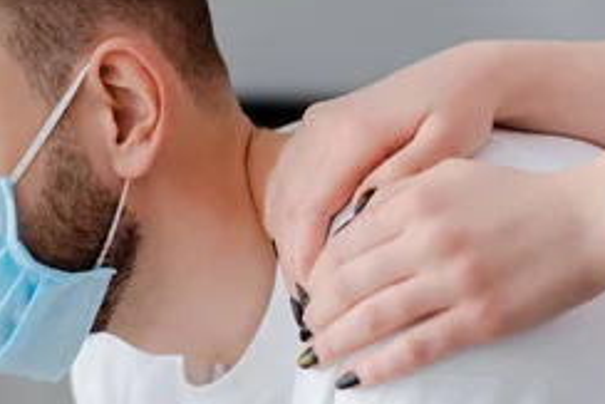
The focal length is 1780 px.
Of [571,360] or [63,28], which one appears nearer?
[571,360]

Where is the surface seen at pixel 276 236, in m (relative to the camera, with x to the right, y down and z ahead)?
(-0.02, 0.02, 1.17)

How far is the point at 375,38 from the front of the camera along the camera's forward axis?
182 inches

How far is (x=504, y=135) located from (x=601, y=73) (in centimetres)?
9

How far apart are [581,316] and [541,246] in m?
0.11

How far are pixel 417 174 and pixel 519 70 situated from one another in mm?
185

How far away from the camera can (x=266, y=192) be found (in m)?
1.22

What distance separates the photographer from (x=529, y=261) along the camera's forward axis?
947mm

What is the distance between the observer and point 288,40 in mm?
4544

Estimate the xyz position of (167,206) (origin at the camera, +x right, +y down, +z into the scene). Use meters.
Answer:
(-0.10, 0.00, 1.27)

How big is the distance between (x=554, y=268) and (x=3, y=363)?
1.69 ft

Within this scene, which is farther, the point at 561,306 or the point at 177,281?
the point at 177,281

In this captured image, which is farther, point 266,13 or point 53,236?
point 266,13

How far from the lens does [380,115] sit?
3.76 feet

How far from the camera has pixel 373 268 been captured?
985 mm

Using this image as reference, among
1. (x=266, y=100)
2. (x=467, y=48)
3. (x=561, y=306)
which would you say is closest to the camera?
(x=561, y=306)

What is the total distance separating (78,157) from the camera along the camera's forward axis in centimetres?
126

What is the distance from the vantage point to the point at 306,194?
1140 mm

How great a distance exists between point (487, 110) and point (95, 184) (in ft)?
0.94

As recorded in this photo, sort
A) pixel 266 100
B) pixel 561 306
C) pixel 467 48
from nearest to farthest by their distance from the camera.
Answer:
pixel 561 306 < pixel 467 48 < pixel 266 100

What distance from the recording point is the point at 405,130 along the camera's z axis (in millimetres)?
1133

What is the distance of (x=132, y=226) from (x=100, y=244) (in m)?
0.03

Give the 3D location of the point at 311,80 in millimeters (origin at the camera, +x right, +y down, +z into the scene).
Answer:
(22, -309, 4544)
